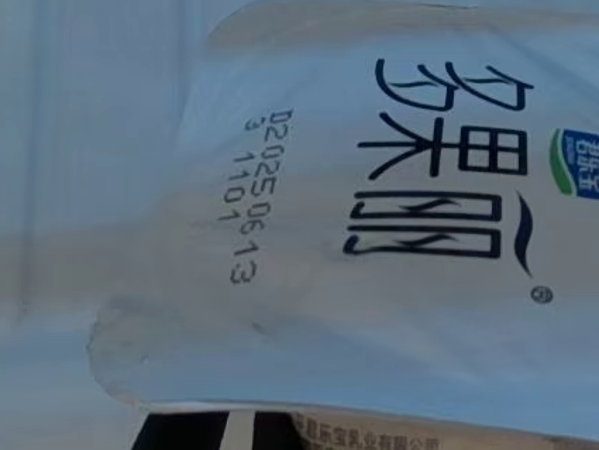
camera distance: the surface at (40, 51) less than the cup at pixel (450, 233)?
No.
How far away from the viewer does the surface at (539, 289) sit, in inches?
Around 3.4 inches.
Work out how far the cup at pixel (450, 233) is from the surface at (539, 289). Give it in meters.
Around 0.010 meters.
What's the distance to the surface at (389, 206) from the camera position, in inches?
Around 3.7 inches.
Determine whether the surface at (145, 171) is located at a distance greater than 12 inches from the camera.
No.
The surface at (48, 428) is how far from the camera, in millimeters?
Around 153 millimeters.
